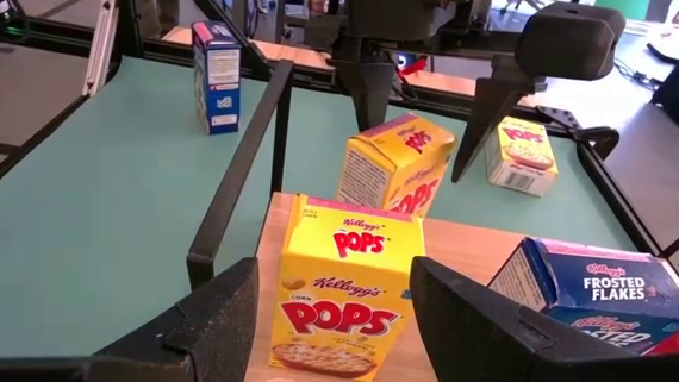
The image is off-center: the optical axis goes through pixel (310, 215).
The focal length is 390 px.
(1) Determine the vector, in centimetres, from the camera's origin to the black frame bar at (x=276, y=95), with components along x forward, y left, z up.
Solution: (25.3, 2.0, 7.7)
